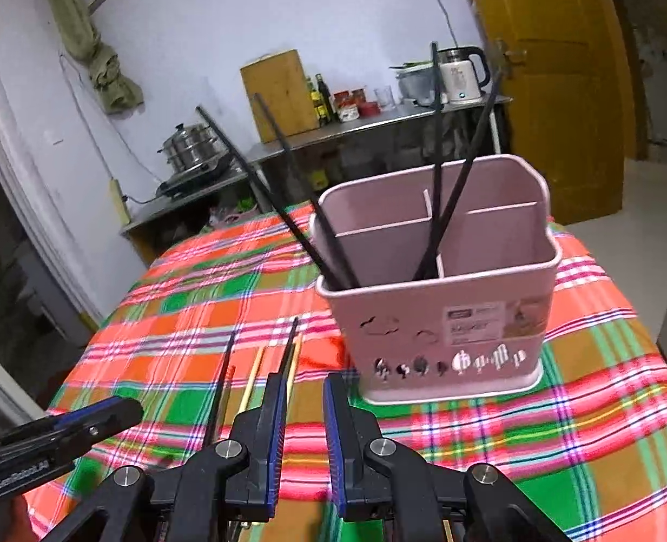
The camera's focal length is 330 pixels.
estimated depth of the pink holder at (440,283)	16.7 centimeters.
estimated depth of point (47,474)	8.8 centimeters.
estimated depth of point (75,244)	108.1 centimeters.
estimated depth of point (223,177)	130.8 centimeters.
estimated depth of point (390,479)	6.5 centimeters.
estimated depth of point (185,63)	136.8 centimeters.
